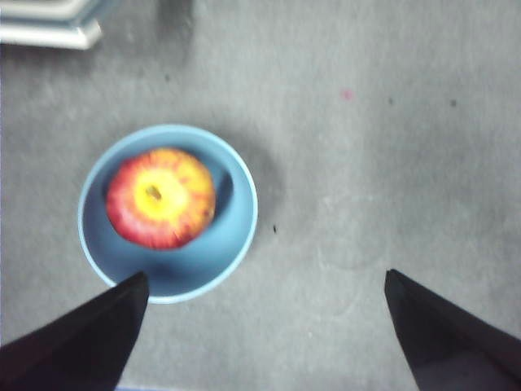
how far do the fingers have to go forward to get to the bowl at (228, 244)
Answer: 0.131m
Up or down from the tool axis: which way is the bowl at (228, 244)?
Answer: down
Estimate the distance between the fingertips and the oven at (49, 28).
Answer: 0.217m
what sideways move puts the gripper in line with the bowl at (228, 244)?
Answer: 0.029m left
